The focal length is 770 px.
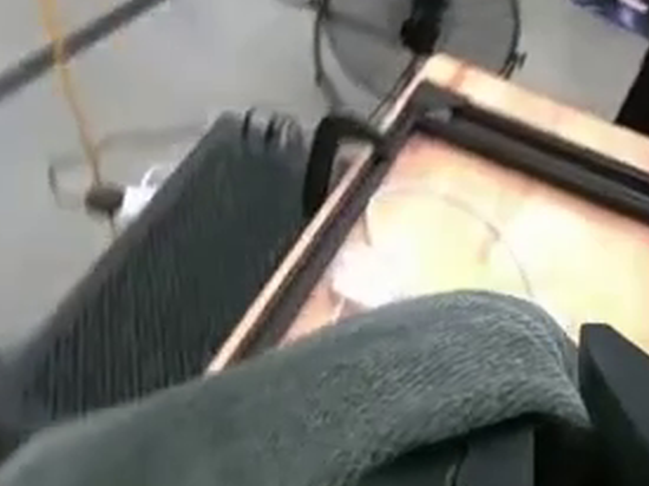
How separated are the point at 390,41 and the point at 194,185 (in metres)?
1.189

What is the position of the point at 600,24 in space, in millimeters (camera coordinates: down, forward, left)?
(-956, 3148, -1197)

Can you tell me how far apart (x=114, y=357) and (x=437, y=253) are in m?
0.395

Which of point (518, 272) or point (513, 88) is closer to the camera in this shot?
point (518, 272)

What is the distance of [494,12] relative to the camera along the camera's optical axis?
2064mm

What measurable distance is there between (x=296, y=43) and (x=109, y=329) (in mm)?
1819

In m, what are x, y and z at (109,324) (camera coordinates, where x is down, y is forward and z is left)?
(0.089, 0.915, 0.231)

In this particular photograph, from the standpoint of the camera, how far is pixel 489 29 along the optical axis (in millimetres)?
2086

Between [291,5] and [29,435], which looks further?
[291,5]

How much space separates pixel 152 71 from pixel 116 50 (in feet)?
0.452

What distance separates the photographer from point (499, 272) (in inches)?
26.92

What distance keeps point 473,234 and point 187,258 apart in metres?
0.424

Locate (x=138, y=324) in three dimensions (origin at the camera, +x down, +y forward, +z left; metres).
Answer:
(0.090, 0.920, 0.202)

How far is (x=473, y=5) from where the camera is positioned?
80.83 inches

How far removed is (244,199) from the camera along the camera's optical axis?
1100 millimetres

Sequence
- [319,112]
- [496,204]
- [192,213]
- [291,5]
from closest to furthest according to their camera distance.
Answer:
[496,204] → [192,213] → [319,112] → [291,5]

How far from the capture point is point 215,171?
44.82 inches

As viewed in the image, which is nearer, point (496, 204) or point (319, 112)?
point (496, 204)

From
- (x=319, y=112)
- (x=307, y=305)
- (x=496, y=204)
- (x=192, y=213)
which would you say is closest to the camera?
(x=307, y=305)

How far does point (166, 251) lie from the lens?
1.008 meters

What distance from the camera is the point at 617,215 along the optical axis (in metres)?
0.775

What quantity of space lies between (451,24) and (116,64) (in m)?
0.959

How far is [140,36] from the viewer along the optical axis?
2.434m
